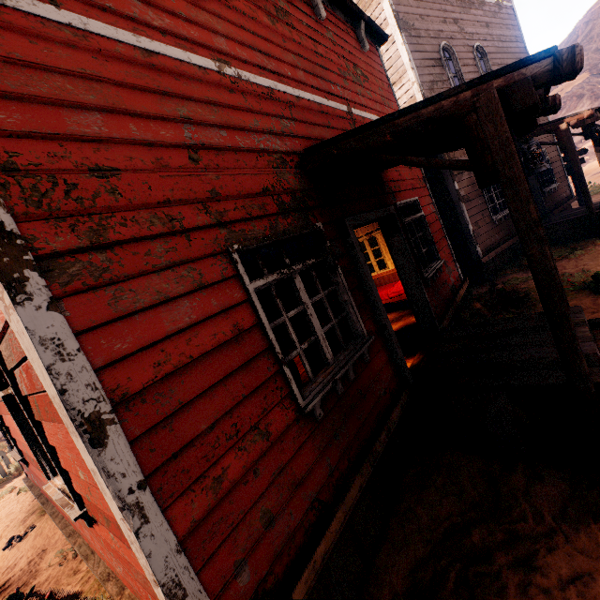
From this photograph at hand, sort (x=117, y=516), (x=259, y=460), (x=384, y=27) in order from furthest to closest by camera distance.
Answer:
(x=384, y=27)
(x=259, y=460)
(x=117, y=516)

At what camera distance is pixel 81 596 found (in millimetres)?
4062

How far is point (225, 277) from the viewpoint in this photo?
2.32 metres

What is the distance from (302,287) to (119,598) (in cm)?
310

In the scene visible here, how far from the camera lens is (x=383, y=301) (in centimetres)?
746

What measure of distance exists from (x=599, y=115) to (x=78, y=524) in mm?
15142

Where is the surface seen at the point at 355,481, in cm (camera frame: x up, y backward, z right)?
(-164, -271, 50)

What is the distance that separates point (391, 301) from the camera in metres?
7.35

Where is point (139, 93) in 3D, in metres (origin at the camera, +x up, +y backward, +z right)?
(1.50, -2.17, -1.17)

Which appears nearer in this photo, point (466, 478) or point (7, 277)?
point (7, 277)

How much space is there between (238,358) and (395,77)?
32.7ft

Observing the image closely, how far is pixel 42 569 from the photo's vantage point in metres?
4.98

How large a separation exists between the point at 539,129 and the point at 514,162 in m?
9.37

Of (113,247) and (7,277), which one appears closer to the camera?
(7,277)

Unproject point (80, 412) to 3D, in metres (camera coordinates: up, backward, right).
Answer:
(-0.55, -1.47, -1.08)

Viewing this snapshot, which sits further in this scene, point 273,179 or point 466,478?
point 466,478

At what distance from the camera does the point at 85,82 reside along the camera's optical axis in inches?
75.3

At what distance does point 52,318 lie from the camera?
1.48 m

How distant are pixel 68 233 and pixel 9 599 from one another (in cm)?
527

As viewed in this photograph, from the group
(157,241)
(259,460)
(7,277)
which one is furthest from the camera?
(259,460)

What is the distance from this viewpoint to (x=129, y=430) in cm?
162

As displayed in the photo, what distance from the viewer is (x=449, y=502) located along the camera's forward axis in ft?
10.5

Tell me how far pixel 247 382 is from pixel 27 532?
768cm
